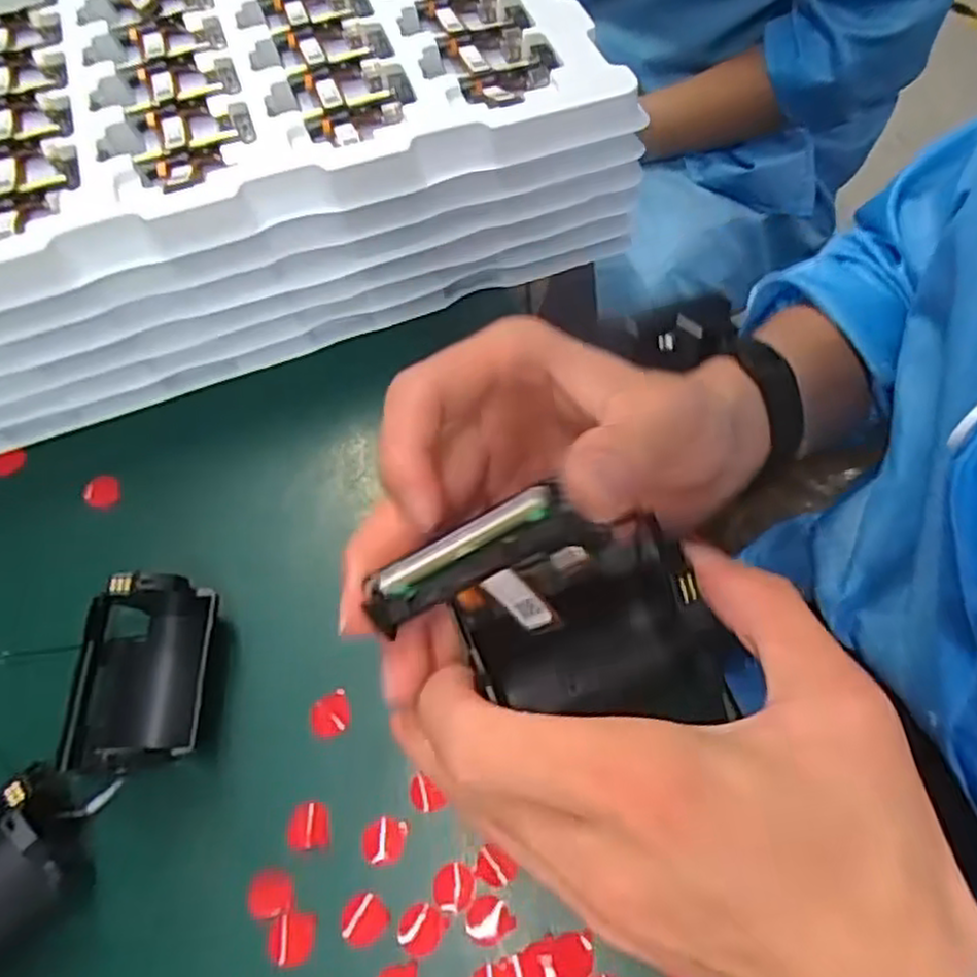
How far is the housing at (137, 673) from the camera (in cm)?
30.4
